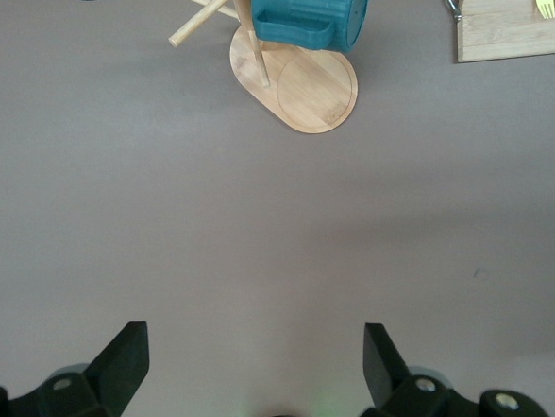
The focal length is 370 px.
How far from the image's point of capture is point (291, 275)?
646 millimetres

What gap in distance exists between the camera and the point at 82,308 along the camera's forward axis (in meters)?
0.656

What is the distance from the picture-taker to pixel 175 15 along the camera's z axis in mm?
570

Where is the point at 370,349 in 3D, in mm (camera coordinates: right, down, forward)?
(36, 54, 140)

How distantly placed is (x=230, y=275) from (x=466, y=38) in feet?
1.783

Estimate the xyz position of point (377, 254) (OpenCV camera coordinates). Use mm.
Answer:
(174, 81, 640)

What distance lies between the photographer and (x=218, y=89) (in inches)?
23.23

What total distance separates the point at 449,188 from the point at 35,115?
70.1 cm

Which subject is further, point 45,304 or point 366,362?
point 45,304

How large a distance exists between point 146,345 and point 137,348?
0.053ft

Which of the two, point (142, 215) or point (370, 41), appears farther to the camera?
point (142, 215)

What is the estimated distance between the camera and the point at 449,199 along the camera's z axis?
2.046ft

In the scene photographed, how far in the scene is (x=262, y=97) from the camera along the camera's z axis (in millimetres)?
586

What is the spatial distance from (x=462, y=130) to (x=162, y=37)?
1.671 ft

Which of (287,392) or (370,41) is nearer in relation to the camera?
(370,41)

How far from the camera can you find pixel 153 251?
63.7cm

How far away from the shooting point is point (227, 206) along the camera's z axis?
24.57 inches

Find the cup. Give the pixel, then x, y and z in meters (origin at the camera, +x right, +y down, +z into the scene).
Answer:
(313,10), at (0.033, -0.181, 0.333)
